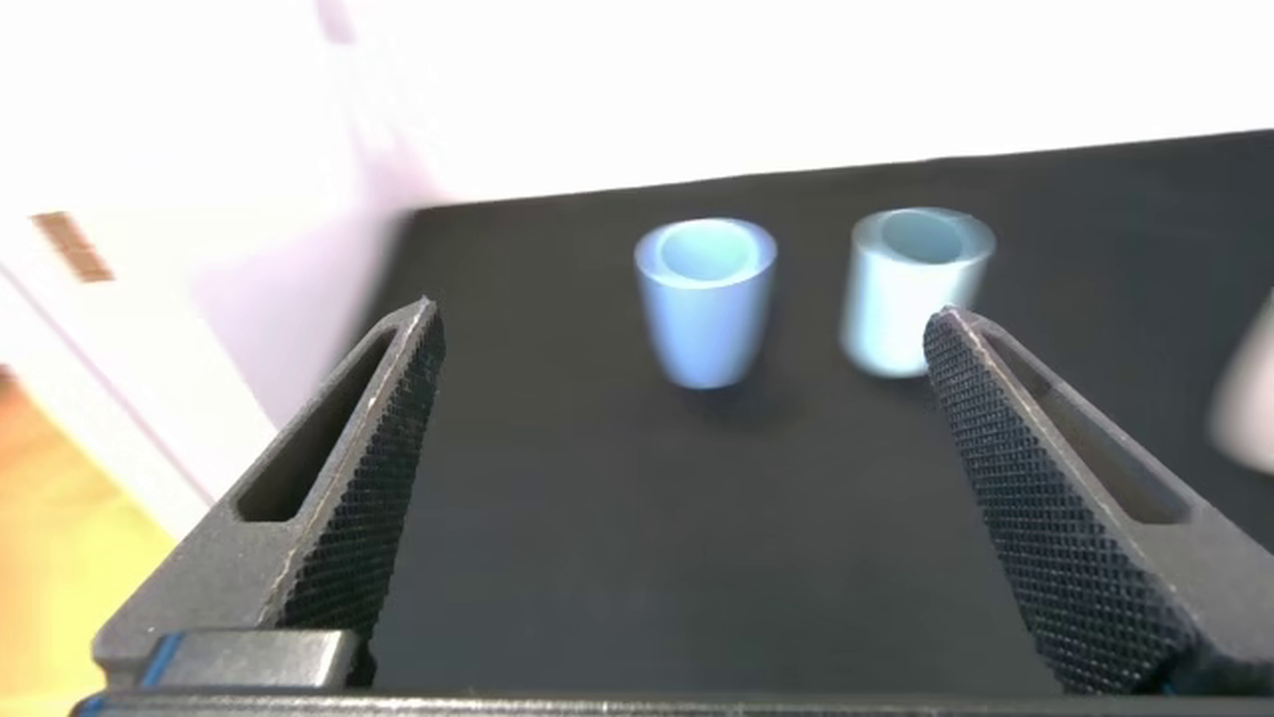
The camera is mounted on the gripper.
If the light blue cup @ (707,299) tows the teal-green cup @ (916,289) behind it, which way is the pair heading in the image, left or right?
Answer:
left
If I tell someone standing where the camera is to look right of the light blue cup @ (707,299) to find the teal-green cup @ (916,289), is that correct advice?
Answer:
yes
